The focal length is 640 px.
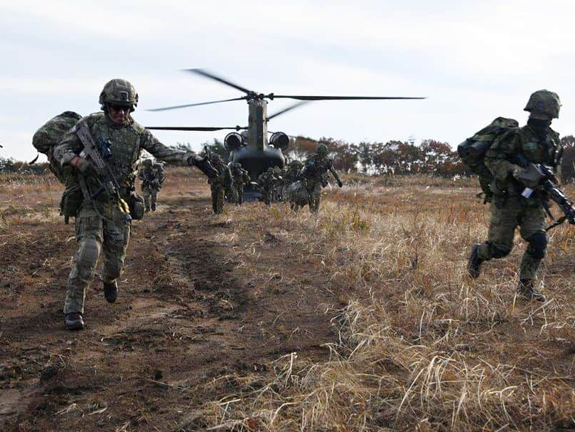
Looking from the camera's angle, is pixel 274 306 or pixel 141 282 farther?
pixel 141 282

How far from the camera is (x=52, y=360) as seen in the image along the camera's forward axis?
3972mm

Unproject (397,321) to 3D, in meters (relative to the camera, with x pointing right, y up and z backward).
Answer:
(0.78, -0.74, -4.50)

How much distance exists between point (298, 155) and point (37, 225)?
112 ft

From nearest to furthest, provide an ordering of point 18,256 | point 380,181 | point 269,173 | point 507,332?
point 507,332 < point 18,256 < point 269,173 < point 380,181

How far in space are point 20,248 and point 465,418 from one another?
737 centimetres

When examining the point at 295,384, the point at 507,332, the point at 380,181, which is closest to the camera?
the point at 295,384

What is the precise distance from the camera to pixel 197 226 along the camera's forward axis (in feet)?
38.0

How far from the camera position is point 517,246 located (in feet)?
27.8

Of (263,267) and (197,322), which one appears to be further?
(263,267)

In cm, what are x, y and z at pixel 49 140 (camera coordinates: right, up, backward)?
(-208, 66, -550)

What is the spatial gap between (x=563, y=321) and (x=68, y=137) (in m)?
3.96

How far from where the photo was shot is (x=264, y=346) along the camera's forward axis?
14.0 feet

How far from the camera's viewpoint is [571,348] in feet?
12.7

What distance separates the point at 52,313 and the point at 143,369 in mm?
1736

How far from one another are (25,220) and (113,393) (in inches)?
367

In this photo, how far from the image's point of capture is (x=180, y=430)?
2.94 m

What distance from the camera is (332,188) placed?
24954mm

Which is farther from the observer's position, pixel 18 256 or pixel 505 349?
pixel 18 256

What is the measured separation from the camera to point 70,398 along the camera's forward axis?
336 cm

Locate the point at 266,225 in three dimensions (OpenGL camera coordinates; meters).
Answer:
(-0.36, -0.16, -10.75)

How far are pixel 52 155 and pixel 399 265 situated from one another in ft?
11.3

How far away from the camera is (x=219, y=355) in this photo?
13.5ft
